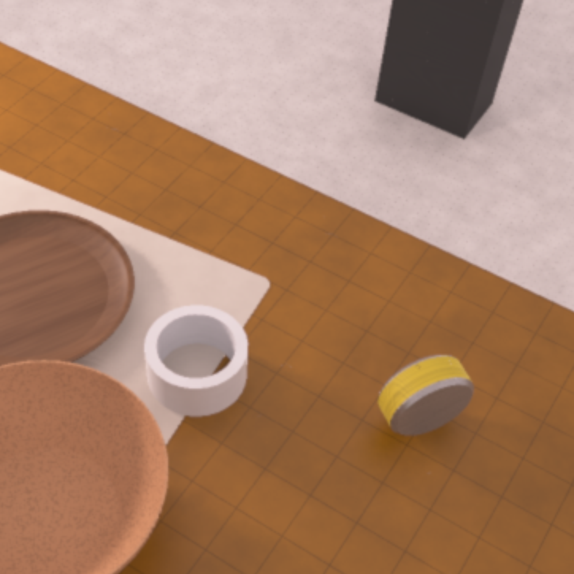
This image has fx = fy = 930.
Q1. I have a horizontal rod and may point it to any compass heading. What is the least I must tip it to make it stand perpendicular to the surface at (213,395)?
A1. approx. 0 degrees

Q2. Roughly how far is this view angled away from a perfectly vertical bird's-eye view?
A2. approx. 40 degrees

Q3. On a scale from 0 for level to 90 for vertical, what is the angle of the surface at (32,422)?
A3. approx. 49 degrees

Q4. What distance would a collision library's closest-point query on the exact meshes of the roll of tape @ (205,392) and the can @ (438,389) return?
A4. approx. 13 cm

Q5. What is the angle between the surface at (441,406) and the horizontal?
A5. approx. 90 degrees

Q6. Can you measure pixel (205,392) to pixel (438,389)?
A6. approx. 21 cm

